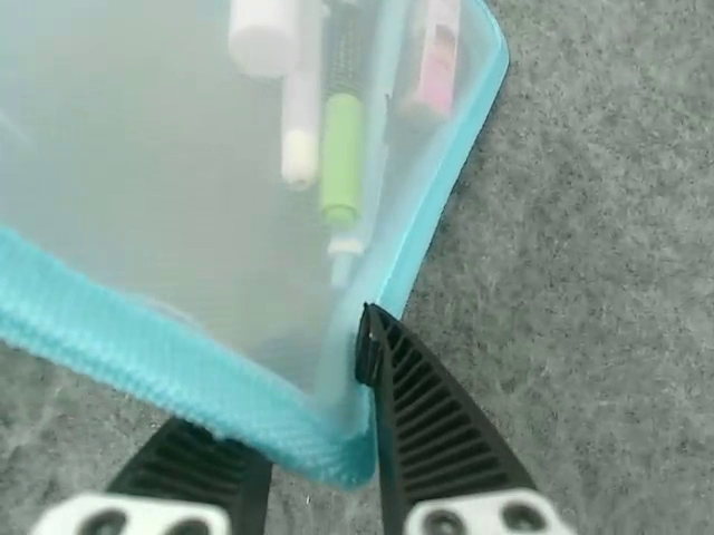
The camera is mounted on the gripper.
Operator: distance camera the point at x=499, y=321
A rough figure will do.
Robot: Maybe 8 inches.
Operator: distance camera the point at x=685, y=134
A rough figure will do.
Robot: Maybe 9 inches.
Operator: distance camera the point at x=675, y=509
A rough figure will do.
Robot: Maybe 8 inches.
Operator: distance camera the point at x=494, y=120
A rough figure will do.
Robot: Maybe 8 inches.
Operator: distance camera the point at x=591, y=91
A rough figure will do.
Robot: Maybe 8 inches.
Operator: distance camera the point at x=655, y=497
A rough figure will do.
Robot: Maybe 8 inches.
